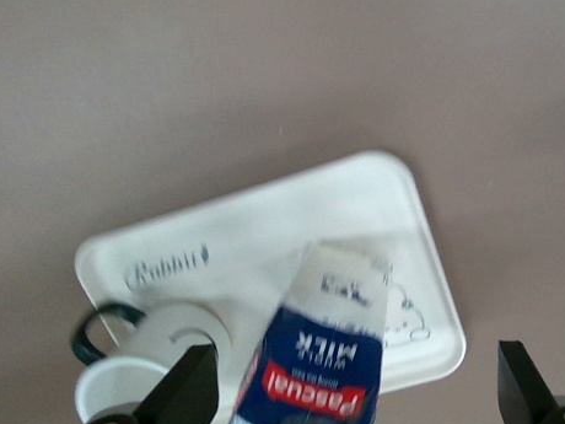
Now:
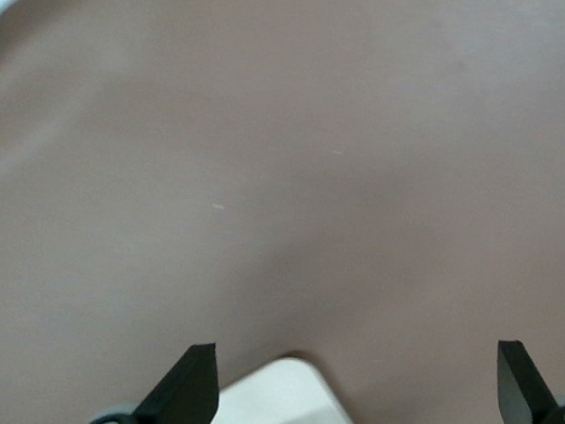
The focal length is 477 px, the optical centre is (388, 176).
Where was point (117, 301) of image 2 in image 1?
[163, 30]
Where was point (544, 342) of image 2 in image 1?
out of view
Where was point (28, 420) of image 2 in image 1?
[25, 168]
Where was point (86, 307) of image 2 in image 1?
[118, 30]
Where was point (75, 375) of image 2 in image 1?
[91, 122]
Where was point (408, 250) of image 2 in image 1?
out of view
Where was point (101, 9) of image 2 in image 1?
out of view
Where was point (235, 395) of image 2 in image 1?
[298, 189]
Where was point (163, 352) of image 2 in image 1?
[215, 114]
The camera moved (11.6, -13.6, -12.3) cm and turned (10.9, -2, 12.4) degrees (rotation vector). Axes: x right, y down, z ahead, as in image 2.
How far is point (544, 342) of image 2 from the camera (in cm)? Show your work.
Match in image 1: out of view, so can't triangulate
Depth ≈ 49.5 cm
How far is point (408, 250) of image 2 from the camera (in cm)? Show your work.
Match in image 1: out of view, so can't triangulate
Depth ≈ 48.6 cm
